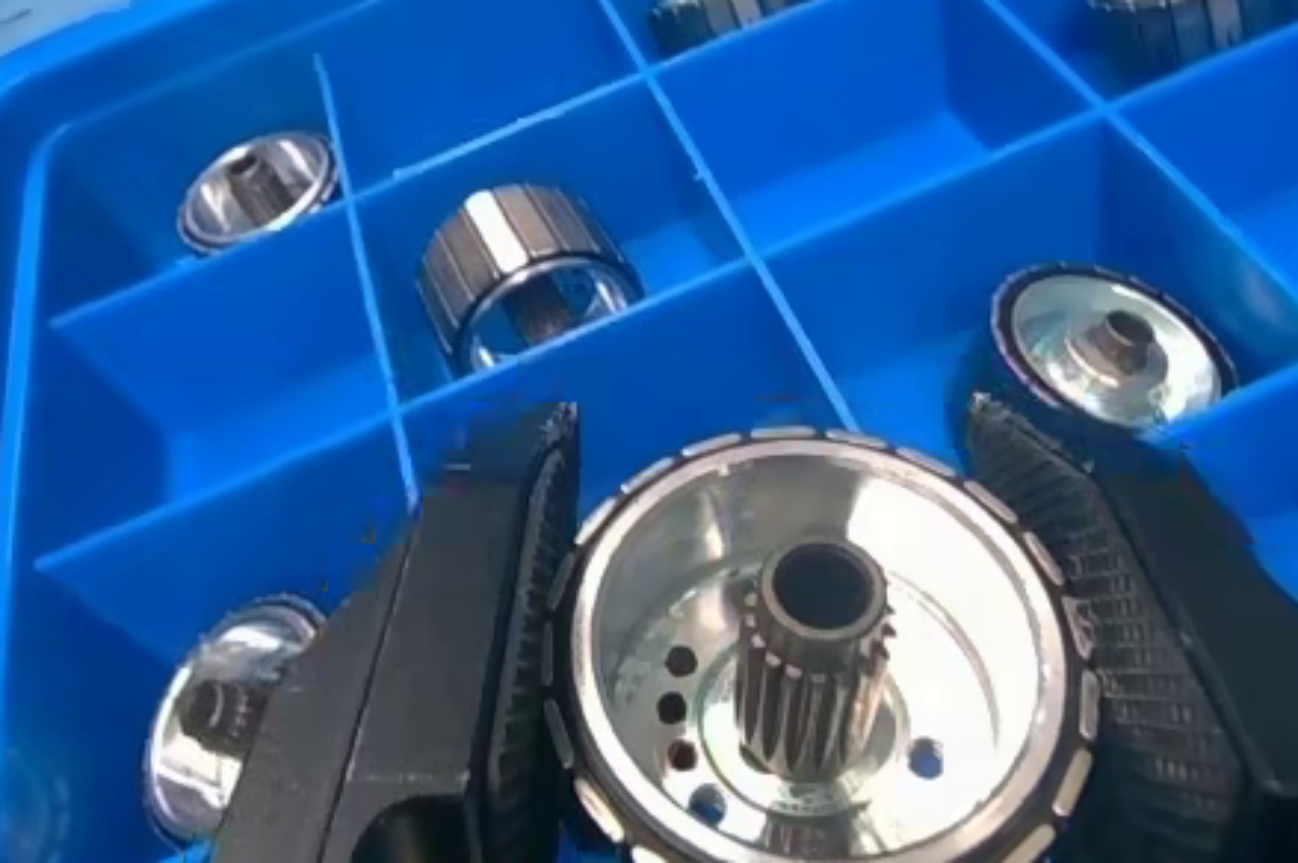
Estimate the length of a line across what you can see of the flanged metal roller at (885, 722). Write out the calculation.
Physical span ≈ 3.4 cm
Endpoints: (551, 722), (1095, 722)
Span in pixels = 1095 − 551 = 544 px
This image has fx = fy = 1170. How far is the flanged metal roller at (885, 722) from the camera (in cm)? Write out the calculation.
Depth = focal length × physical span ÷ span in pixels = 1170 × 3.4 ÷ 544 = 7.3 cm
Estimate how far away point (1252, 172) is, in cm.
18.6
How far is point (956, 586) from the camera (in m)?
0.080
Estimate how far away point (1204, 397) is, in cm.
15.4
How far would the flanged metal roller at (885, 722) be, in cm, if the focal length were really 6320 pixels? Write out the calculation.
Depth = focal length × physical span ÷ span in pixels = 6320 × 3.4 ÷ 544 = 39.5 cm
